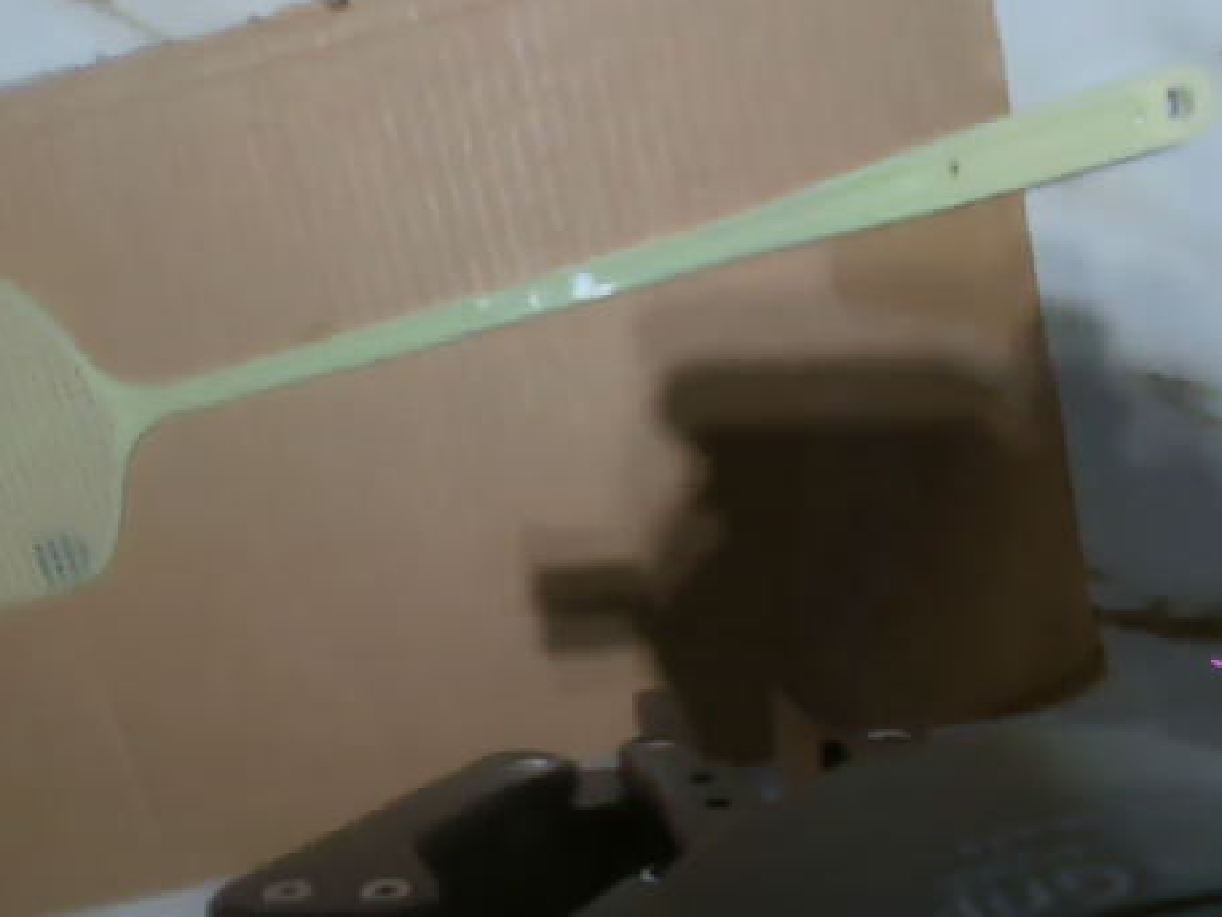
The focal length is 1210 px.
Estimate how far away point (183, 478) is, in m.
0.432
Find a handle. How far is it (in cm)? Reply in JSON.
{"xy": [1132, 116], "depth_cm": 39.0}
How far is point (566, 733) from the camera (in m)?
0.445
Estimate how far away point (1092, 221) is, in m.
0.402
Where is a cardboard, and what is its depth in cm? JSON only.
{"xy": [304, 175], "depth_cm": 40.8}
